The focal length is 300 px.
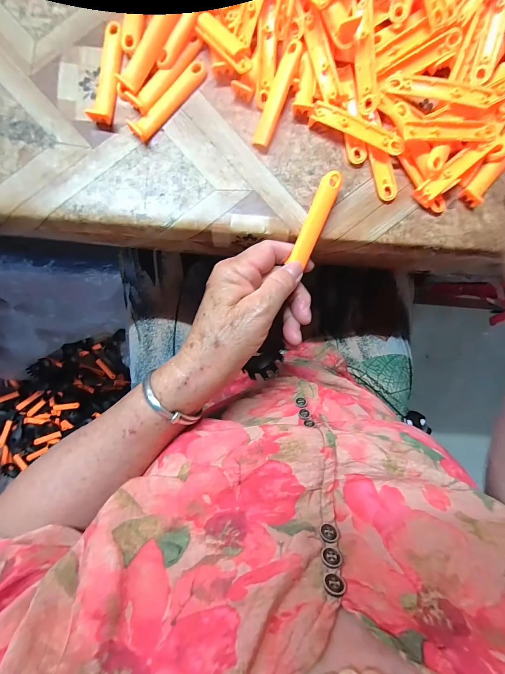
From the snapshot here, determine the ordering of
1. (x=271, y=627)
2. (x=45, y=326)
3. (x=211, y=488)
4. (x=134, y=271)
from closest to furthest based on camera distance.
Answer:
(x=271, y=627) → (x=211, y=488) → (x=134, y=271) → (x=45, y=326)

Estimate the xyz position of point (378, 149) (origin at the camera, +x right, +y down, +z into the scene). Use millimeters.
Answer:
(101, -150, 242)

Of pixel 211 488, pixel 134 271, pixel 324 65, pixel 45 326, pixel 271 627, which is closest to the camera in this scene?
pixel 271 627

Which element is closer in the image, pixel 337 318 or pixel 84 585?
pixel 84 585

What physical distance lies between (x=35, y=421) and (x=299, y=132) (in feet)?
3.33

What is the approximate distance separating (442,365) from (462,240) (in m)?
0.88

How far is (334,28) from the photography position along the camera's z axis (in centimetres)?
22.2

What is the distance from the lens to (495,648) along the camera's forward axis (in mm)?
140

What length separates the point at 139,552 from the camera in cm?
17.6

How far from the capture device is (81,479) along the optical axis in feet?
0.73

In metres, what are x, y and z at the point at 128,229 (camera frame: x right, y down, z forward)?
(-0.103, -0.090, 0.253)

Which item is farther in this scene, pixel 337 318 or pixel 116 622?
pixel 337 318

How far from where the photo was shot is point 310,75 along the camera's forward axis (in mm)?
239

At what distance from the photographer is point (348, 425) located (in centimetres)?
27.3

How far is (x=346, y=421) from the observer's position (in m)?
0.28

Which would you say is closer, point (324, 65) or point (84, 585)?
point (84, 585)

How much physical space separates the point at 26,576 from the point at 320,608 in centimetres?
16.7

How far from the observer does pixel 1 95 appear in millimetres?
238

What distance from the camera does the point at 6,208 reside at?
0.796 ft

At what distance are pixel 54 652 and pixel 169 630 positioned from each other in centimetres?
5.3

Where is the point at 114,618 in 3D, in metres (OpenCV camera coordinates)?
(-0.067, 0.137, 0.147)

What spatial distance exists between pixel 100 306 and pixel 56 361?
369 millimetres

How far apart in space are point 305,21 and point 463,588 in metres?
0.39
